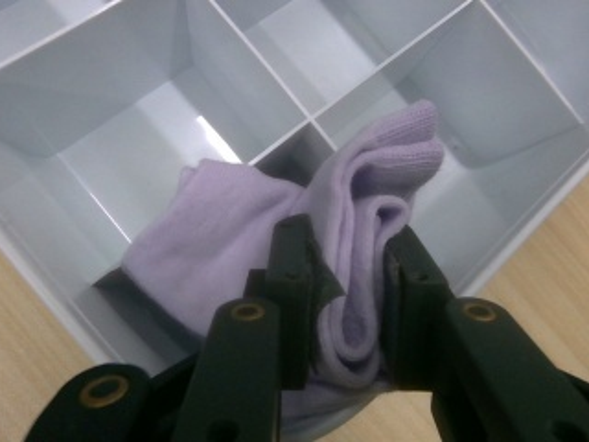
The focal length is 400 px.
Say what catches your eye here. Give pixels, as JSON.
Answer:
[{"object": "lilac sock", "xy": [332, 225]}]

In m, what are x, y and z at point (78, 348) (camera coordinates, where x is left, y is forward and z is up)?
(0.082, 0.152, -0.049)

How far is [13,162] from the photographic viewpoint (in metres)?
0.13

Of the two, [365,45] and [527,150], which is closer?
[527,150]

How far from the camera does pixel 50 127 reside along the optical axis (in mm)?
143

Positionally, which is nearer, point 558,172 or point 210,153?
point 558,172

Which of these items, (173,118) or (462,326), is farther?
(173,118)

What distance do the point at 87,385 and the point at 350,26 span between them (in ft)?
0.60

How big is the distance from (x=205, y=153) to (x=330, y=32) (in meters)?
0.08

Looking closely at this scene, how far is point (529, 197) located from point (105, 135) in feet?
0.51

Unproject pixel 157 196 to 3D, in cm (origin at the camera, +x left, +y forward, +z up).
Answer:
(5.5, 16.2, 1.0)

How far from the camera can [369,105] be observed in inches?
7.01

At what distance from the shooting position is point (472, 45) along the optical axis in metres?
0.15

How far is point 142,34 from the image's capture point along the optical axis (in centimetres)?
13.4

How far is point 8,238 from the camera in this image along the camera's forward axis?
0.08 meters

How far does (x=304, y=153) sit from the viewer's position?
13.4 centimetres

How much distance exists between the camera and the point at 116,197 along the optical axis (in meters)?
0.16

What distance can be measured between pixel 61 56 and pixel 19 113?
0.081 ft
